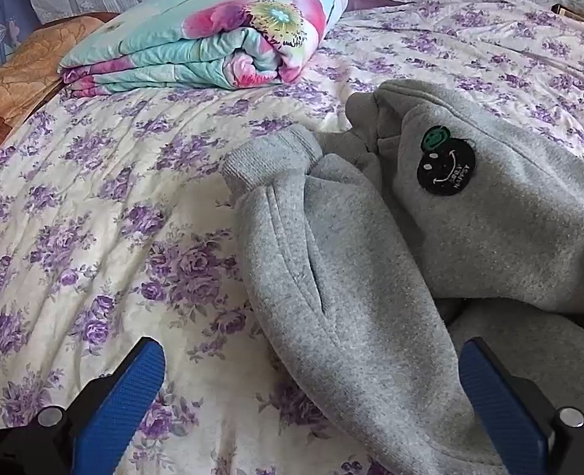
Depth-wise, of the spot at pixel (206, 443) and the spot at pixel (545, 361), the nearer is the spot at pixel (545, 361).
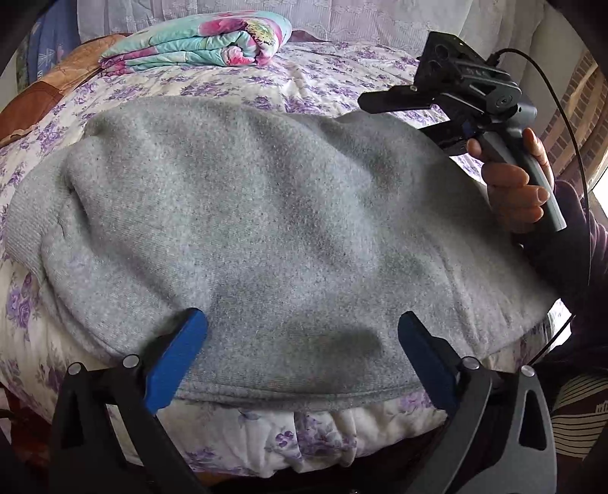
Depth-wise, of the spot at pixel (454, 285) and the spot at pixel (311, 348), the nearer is the spot at pixel (311, 348).
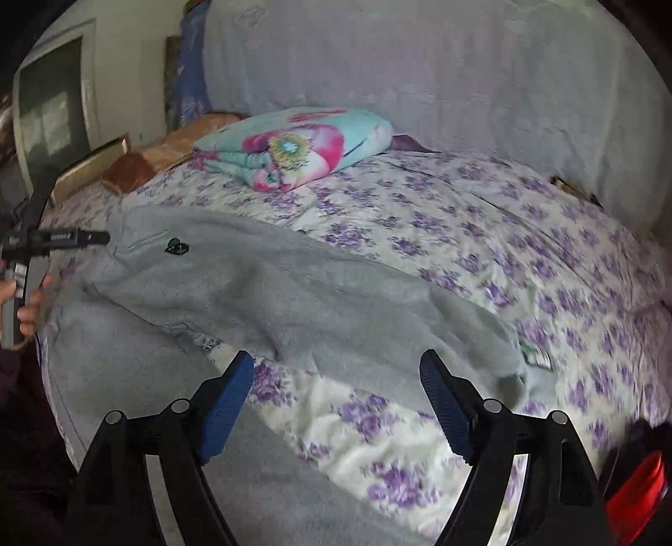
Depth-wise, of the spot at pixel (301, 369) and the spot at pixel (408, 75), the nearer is the spot at pixel (301, 369).
